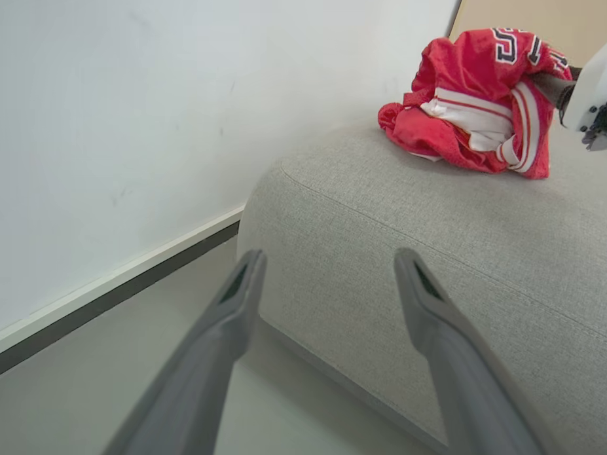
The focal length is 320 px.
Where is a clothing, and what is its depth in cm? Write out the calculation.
Position in the image: (472, 118)
Edge pixels: (458, 165), (489, 29)
Size in pixels = √((489 - 458)² + (165 - 29)²) = 139 px
Actual size ≈ 15.1 cm
Distance = focal length × actual size / size in pixels = 320 × 15.1 / 139 = 34.8 cm
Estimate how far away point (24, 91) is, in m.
0.330
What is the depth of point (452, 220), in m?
0.337
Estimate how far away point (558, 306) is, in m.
0.288
